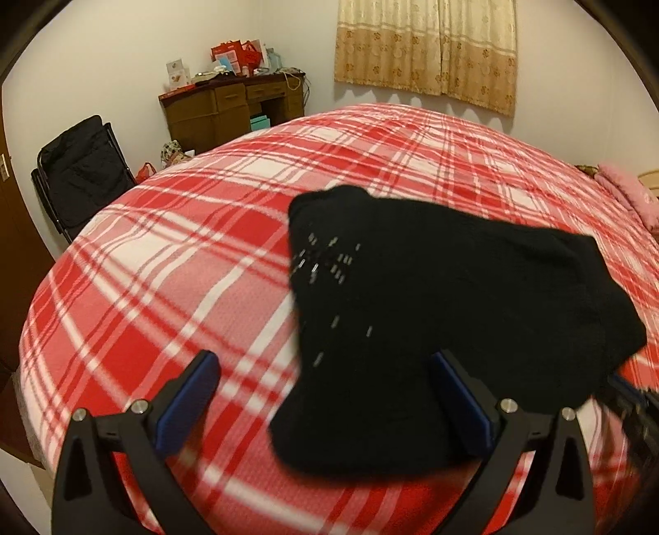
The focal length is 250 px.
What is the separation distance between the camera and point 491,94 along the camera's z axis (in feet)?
3.87

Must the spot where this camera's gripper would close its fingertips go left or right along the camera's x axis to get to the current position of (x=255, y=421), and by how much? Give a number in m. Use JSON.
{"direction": "left", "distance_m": 0.027}

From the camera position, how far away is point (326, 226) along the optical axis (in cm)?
12.7

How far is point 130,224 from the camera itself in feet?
0.57

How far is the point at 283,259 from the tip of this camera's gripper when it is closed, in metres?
0.06

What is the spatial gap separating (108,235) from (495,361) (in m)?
0.29

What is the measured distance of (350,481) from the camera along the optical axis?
76mm

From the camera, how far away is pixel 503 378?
0.283ft

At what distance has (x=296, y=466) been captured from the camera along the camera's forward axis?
75mm

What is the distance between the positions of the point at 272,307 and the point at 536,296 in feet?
0.50

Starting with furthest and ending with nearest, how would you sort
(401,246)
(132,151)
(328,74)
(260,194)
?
(328,74), (132,151), (260,194), (401,246)

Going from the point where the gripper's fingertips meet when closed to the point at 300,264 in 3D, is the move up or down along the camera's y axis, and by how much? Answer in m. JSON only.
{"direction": "up", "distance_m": 0.042}

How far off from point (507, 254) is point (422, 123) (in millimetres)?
683

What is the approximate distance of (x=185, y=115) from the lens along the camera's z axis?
124.5 cm

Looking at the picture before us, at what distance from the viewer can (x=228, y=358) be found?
10.7 centimetres

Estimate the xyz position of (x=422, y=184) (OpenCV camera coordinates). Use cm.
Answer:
(11.5, -10.9, 25.7)

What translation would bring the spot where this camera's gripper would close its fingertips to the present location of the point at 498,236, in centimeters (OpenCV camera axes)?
(11.6, -6.4, 0.4)

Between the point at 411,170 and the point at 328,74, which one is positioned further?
the point at 328,74

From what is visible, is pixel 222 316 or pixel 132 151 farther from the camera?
pixel 132 151

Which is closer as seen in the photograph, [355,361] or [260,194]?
[355,361]

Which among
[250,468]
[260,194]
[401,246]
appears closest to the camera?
[250,468]

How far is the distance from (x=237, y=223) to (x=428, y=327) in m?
0.14

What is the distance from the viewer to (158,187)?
234 mm

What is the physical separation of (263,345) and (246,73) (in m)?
2.05

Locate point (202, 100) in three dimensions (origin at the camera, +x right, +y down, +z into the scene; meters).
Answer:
(-0.741, -1.116, 1.137)

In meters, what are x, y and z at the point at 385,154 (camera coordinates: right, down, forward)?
(0.091, -0.180, 0.321)

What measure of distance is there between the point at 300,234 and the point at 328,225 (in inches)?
0.59
